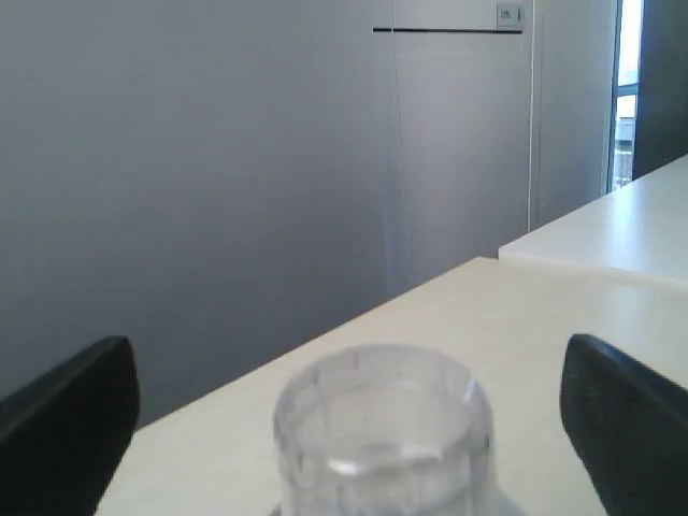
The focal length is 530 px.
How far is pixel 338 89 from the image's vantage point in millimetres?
1014

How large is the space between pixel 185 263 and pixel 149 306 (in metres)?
0.08

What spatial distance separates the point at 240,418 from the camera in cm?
50.5

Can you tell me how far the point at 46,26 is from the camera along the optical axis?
2.237ft

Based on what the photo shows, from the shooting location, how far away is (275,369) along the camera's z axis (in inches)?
23.28

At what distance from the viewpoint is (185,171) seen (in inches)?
32.69

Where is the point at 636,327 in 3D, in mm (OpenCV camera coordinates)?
(317, 100, 574)

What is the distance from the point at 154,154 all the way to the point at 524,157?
3.578 feet

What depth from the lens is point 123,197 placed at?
77.3 cm

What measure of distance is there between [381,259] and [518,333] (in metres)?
0.59

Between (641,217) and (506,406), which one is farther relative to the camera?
(641,217)

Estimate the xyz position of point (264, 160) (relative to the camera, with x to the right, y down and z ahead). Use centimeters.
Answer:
(-13.5, -12.8, 92.3)

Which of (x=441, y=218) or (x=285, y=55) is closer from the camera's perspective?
(x=285, y=55)

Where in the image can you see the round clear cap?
[382,425]

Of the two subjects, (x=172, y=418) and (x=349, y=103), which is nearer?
(x=172, y=418)

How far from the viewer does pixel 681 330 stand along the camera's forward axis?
1.822 ft

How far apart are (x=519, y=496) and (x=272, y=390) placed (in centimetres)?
26.9

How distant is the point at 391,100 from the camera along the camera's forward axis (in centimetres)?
112.0
